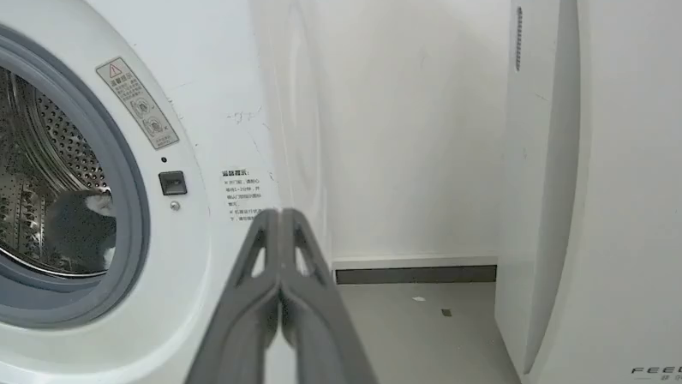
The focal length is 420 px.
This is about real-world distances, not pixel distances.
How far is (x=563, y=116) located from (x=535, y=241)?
0.17 m

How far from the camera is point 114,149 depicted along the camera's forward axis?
34.5 centimetres

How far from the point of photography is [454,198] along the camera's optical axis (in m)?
0.90

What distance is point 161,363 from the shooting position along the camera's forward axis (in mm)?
419

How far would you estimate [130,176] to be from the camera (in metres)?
0.36

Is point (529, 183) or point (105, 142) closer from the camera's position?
point (105, 142)

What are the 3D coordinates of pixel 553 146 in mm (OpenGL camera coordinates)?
(243, 53, -528)

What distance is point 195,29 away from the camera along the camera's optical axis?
0.954 feet

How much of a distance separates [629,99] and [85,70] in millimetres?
516

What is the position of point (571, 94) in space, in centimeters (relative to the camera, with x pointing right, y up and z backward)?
(24.8, 10.6, -50.0)

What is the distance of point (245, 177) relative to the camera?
0.33 meters

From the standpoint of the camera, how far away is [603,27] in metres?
0.44

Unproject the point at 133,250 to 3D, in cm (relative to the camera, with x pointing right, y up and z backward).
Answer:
(-20.3, -5.8, -38.7)

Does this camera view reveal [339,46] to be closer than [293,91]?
No

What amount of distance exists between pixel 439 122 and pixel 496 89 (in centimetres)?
11.1

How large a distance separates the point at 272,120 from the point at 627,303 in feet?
1.65

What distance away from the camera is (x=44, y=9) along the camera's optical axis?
300 mm

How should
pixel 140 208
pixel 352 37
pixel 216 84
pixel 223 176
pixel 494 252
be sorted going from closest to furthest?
pixel 216 84, pixel 223 176, pixel 140 208, pixel 352 37, pixel 494 252

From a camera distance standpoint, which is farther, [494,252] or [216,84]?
[494,252]

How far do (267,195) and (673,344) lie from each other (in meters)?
0.57

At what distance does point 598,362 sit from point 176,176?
602 mm

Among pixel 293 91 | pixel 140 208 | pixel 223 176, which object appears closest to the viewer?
pixel 223 176

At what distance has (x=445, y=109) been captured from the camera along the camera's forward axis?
33.10 inches
